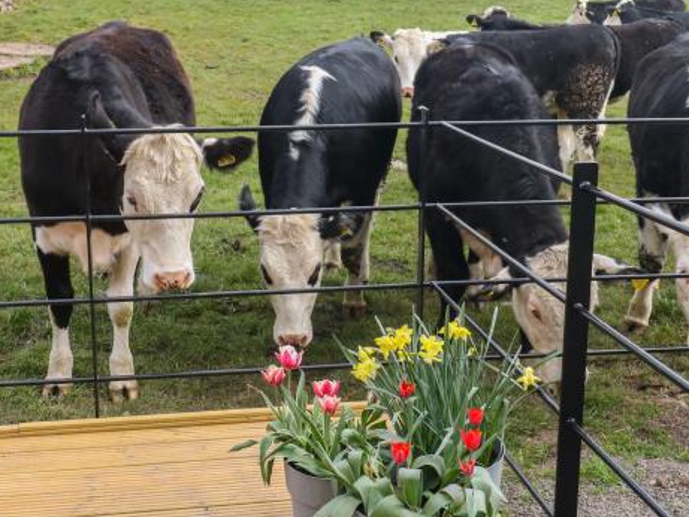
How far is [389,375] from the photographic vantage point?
2675mm

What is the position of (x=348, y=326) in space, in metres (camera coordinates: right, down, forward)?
(0.03, 0.46, 6.03)

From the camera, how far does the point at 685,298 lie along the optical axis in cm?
498

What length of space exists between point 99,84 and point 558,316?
9.20 feet

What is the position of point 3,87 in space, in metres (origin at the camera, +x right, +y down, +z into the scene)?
(-4.59, -2.30, 11.65)

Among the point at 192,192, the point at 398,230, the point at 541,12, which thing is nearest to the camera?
the point at 192,192

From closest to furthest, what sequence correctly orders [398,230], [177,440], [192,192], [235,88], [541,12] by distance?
1. [177,440]
2. [192,192]
3. [398,230]
4. [235,88]
5. [541,12]

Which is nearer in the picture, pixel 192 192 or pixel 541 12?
pixel 192 192

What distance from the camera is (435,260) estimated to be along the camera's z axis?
569 cm

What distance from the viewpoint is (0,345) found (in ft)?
17.8

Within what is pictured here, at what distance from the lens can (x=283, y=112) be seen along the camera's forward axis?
5706 mm

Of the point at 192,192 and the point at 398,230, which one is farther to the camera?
the point at 398,230

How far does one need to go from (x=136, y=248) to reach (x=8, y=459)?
76.3 inches

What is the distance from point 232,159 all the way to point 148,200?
2.37 feet

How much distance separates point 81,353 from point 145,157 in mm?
1641

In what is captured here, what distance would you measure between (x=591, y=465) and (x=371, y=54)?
12.7 feet

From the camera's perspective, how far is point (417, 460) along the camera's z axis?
230cm

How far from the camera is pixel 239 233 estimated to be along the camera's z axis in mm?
7661

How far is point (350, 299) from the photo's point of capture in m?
6.23

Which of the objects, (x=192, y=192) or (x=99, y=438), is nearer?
(x=99, y=438)

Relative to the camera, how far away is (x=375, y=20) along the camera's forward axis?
2001cm

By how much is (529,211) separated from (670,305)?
84.5 inches

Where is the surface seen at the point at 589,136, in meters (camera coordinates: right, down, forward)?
(2.86, -1.43, 10.49)
